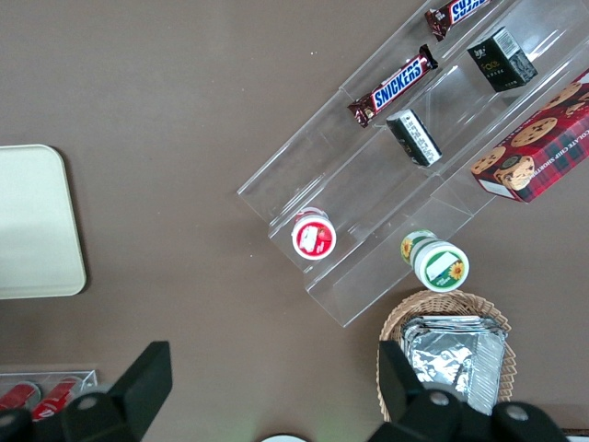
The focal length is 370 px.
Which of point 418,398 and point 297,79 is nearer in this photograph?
point 418,398

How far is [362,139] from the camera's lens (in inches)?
22.88

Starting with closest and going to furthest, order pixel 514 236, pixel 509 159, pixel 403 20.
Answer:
1. pixel 509 159
2. pixel 403 20
3. pixel 514 236

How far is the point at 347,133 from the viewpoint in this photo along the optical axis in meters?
0.579

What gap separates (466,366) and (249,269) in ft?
1.272

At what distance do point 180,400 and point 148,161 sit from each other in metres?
0.443

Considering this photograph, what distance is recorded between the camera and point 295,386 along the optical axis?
2.240ft

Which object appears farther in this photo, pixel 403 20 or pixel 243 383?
pixel 243 383

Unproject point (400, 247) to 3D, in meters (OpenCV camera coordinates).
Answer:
(0.135, 0.039, 0.488)

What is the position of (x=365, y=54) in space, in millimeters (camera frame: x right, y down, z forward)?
(99, -247, 553)

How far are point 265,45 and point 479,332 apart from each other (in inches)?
21.66

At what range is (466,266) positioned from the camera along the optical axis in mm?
378

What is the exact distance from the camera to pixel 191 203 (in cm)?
60.4

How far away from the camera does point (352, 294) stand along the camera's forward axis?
0.544m

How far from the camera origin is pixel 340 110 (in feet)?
1.863

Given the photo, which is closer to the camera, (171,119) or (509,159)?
(509,159)

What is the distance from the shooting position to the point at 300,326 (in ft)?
2.144

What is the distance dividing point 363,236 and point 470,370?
0.278 meters

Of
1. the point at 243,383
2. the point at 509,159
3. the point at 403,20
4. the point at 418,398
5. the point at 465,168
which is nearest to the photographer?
the point at 418,398

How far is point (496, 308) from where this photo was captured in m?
0.607

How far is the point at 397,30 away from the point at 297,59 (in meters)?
0.152

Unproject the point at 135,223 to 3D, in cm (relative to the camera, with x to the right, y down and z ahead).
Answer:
(-27.4, 0.8, 61.0)

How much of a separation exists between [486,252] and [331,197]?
0.933 ft
